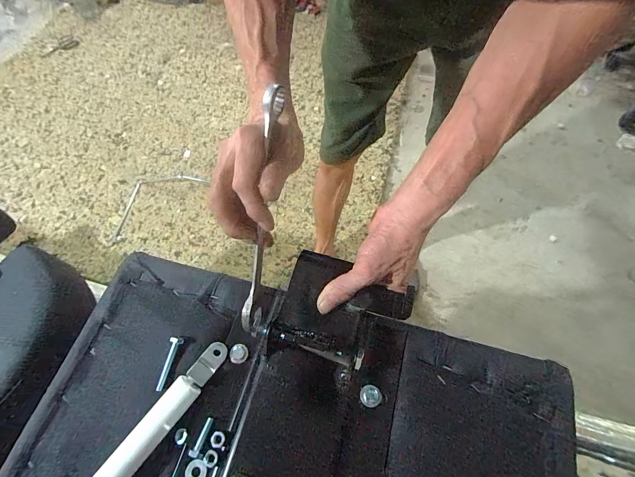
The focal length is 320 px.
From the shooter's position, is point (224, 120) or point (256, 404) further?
point (224, 120)

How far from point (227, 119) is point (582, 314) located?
148.3 cm

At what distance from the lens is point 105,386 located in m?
0.328

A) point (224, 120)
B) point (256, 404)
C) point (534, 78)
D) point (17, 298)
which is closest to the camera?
point (534, 78)

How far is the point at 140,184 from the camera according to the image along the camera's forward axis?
1.229 metres

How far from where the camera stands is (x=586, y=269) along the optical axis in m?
1.066

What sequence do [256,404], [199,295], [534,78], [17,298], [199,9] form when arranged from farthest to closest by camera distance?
[199,9]
[17,298]
[199,295]
[256,404]
[534,78]

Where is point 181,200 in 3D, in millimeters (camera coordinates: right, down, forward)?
(-509, -142, 1191)

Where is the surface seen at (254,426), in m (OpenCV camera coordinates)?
(-0.058, 0.173, 0.295)

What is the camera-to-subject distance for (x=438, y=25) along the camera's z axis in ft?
1.471

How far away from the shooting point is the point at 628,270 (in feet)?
3.399

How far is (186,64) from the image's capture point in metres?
1.538

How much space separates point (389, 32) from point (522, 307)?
980mm

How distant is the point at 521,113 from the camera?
269mm

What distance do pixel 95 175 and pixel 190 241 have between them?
52.6 cm

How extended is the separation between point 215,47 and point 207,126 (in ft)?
1.766

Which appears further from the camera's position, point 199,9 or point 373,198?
point 199,9

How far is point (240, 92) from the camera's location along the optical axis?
4.724ft

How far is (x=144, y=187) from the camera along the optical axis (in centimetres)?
122.3

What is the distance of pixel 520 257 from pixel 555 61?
100.7cm

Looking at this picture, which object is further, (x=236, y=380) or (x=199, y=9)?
(x=199, y=9)

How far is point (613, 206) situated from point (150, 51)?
2.116m

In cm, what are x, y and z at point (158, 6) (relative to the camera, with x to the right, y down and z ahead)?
(-87.3, -127.9, 175.8)
